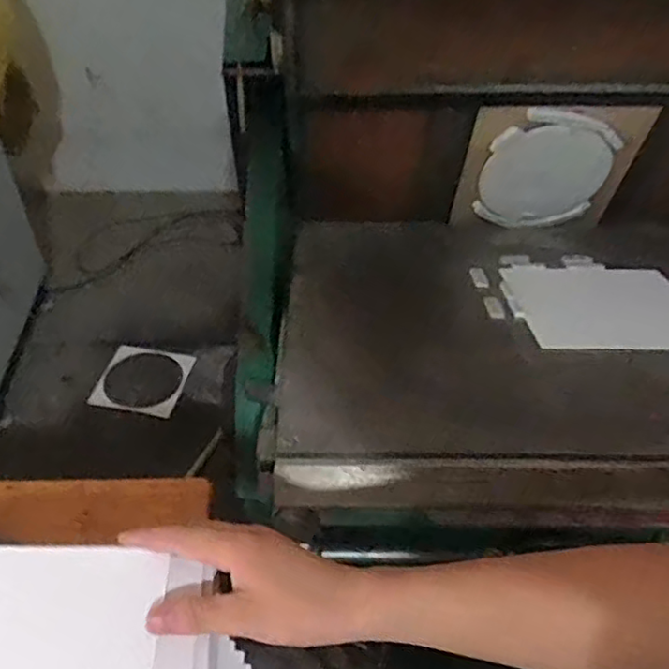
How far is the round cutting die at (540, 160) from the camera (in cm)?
128.1
